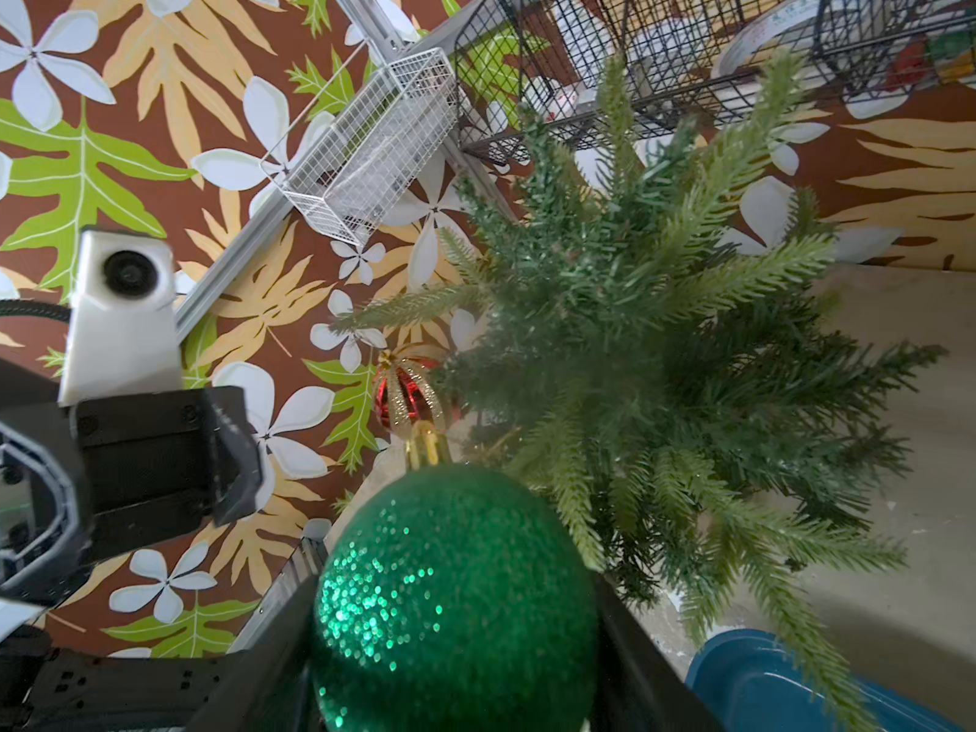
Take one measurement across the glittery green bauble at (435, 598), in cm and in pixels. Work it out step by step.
Physical size: about 5.1 cm
Endpoints: (316, 598), (593, 598)
Size in pixels = 593 - 316 = 277 px
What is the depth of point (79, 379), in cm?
19.4
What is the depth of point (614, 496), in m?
0.279
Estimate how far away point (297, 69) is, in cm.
61.8
